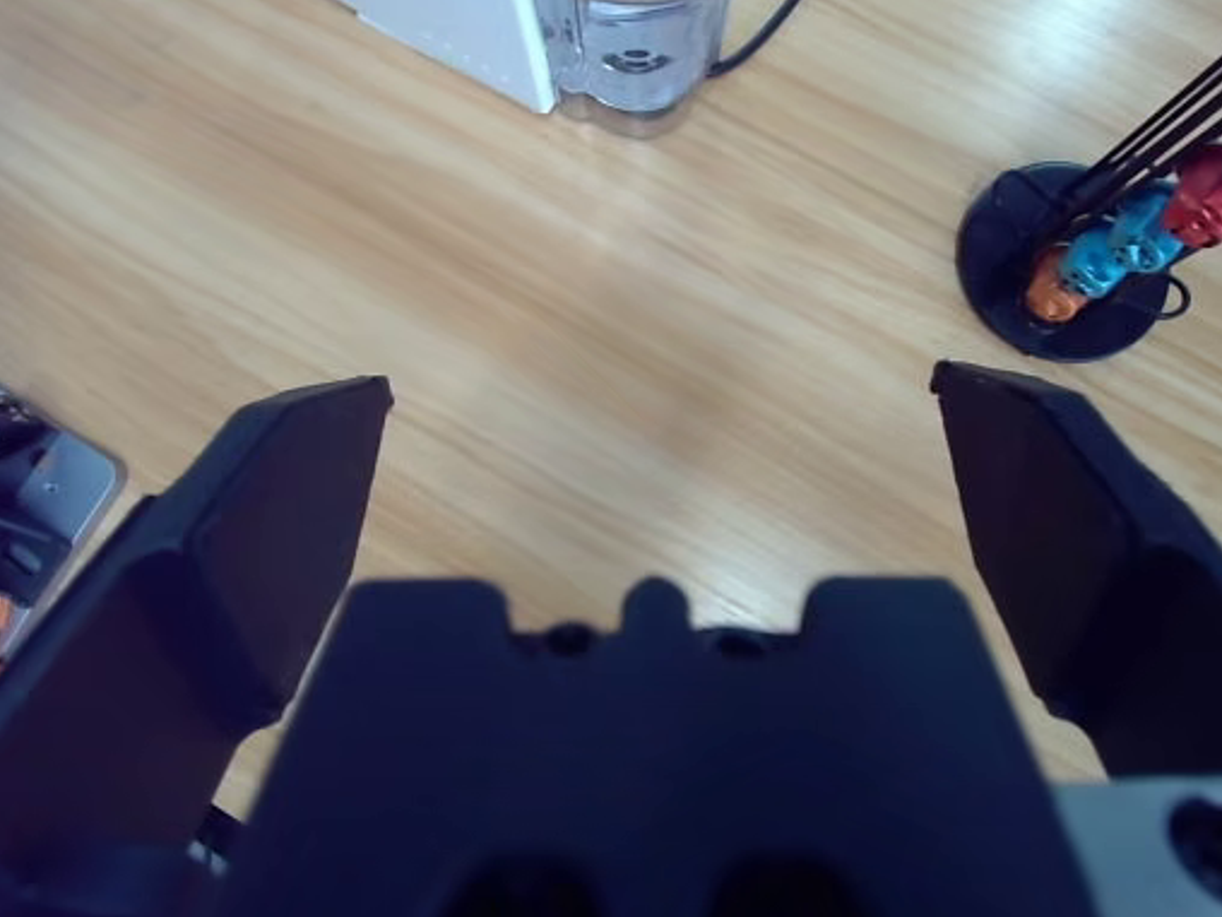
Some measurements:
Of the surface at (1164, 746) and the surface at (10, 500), the surface at (1164, 746) is higher.
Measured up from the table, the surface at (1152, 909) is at 31.8 centimetres.
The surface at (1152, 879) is 31.6 centimetres above the table.
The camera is 36.2 centimetres above the table.
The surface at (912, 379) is 0.0 centimetres above the table.
